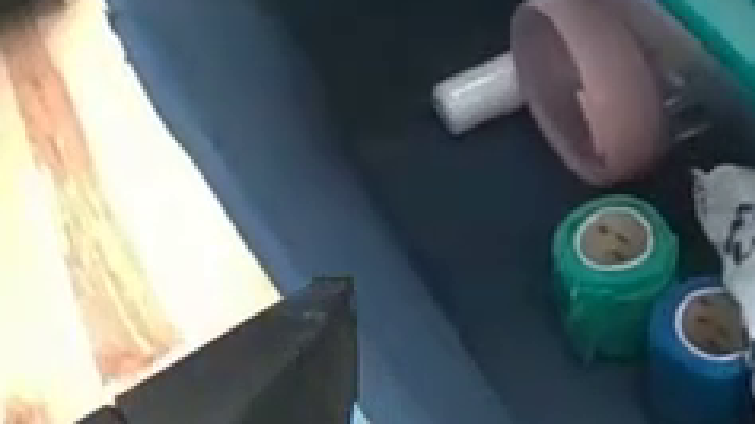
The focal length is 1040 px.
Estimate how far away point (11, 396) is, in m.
0.46
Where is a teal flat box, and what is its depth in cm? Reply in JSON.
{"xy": [747, 4], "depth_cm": 31.1}
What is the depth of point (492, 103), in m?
0.50
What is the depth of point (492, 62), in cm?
50.4
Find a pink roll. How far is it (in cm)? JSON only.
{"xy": [587, 81], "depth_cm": 40.9}
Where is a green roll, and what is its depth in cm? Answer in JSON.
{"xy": [610, 266], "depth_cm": 40.0}
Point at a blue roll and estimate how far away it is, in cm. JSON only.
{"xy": [696, 339], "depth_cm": 37.7}
